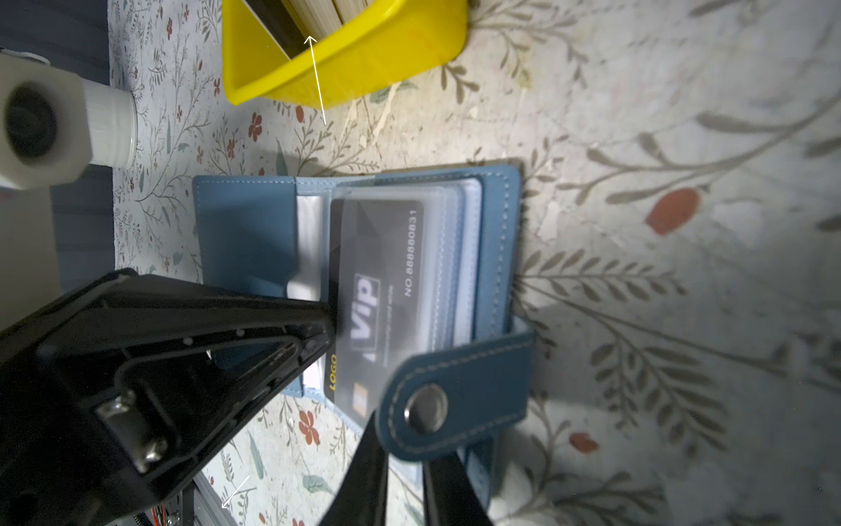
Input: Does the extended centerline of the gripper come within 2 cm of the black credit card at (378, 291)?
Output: no
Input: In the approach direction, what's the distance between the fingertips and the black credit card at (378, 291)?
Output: approximately 2.1 cm
